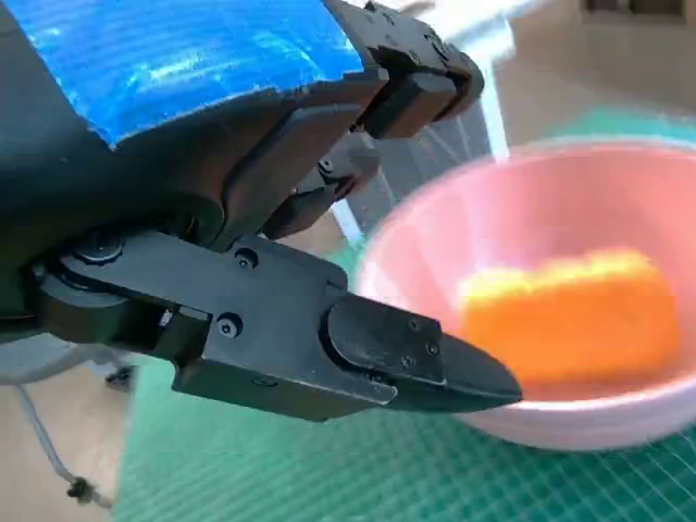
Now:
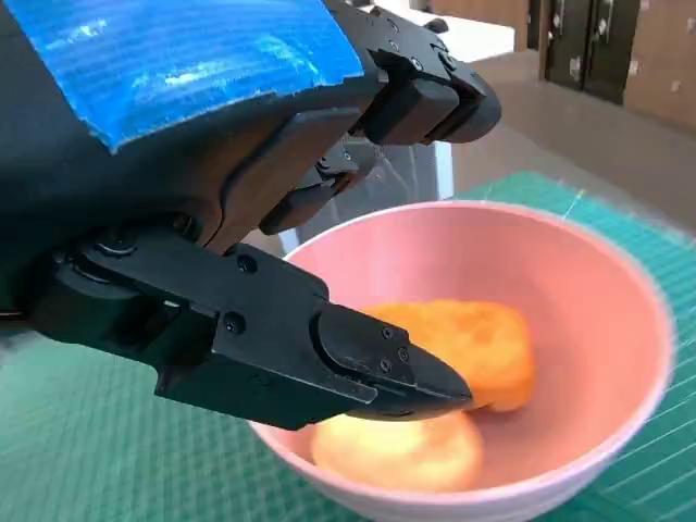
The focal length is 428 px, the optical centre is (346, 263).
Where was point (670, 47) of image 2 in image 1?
out of view
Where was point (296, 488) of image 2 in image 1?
[430, 432]
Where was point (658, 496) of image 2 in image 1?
out of view
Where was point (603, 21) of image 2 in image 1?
out of view
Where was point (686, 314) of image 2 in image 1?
out of view
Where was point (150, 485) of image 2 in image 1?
[296, 444]
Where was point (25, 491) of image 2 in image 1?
[191, 458]
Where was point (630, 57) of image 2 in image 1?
out of view
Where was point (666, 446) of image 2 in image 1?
out of view
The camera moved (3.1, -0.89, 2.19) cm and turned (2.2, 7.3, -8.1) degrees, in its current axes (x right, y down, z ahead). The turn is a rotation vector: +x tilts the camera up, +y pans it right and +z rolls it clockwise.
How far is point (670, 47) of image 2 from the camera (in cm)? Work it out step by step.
In image 1: out of view, so can't triangulate
Depth by eye: about 200.8 cm
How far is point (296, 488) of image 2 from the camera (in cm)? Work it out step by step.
In image 1: (430, 432)
Lens distortion: small
Corrected for the turn = (430, 432) rotated by (-2.2, -7.3, 8.1) degrees = (350, 455)
Parallax in x = 350 - 296 = 54 px
Pixels from centre = 350 - 346 = 4 px
Depth = (focal length * move right - pixels from centre * move ahead) / parallax = (428 * 3.1 - 4 * 2.19) / 54 = (1326.8 - 8.76) / 54 = 1318.04 / 54 = 24.4 cm
